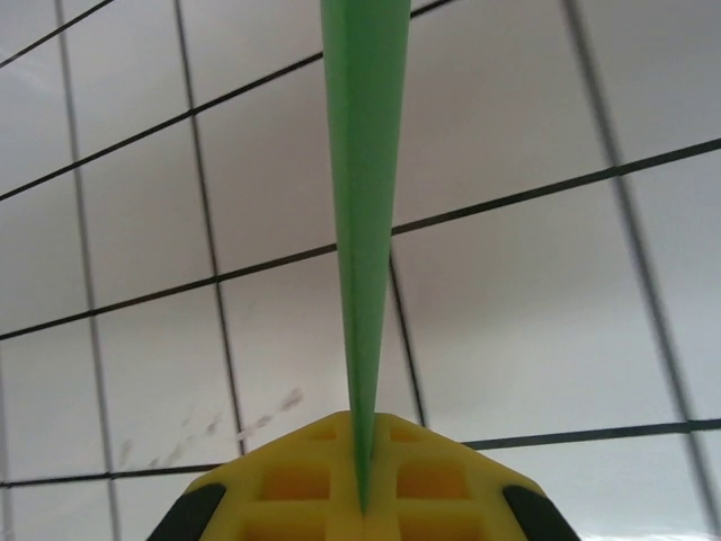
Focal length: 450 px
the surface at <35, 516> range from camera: 29.0 centimetres
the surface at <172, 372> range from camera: 25.4 centimetres
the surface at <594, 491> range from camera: 17.4 centimetres
